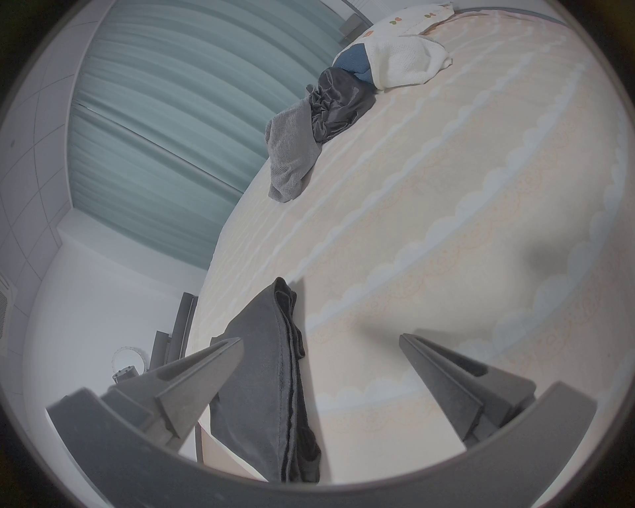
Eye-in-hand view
Q1. The surface at [169, 236] — depth? Tell me briefly.
A1. The camera is separated from the surface at [169, 236] by 1.81 m.

Q2. How far does the camera sit from the surface at [211, 182]? Tell me briefly.
A2. In this image, the depth of the surface at [211, 182] is roughly 1.42 m.

Q3. Estimate the true distance between the surface at [453, 269] and the surface at [257, 109]. Tell me briefly.
A3. Measured point to point, the surface at [453, 269] and the surface at [257, 109] are 1.56 m apart.

